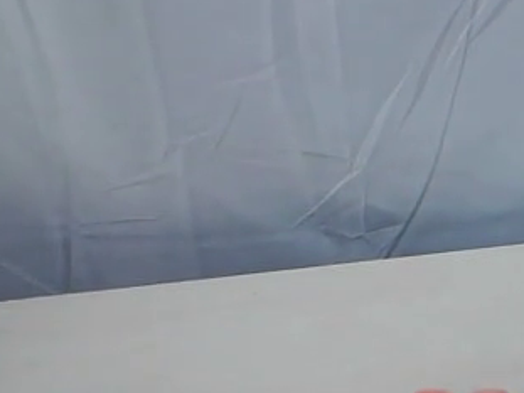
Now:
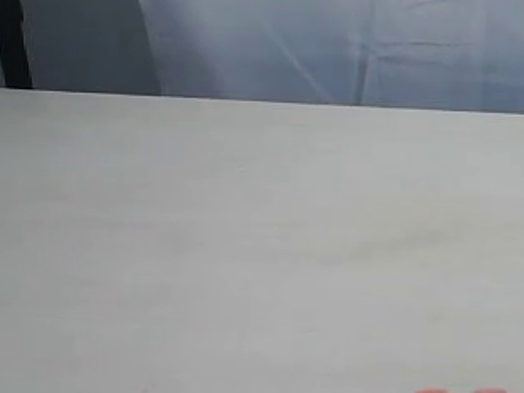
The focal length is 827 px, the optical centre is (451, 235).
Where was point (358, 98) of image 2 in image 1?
[66, 279]
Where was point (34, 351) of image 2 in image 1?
out of view
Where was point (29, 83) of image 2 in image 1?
out of view
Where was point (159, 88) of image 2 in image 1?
out of view
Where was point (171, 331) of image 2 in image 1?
out of view
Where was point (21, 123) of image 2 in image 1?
out of view
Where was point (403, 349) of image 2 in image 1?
out of view
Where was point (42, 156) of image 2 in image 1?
out of view
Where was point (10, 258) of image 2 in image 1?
out of view
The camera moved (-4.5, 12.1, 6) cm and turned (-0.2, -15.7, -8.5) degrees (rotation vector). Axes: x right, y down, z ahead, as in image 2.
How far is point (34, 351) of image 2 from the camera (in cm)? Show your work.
Same point in image 1: out of view, so can't triangulate
Depth by eye ~ 41.3 cm
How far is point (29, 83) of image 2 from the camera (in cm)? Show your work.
Same point in image 1: out of view, so can't triangulate
Depth by eye ~ 74.7 cm
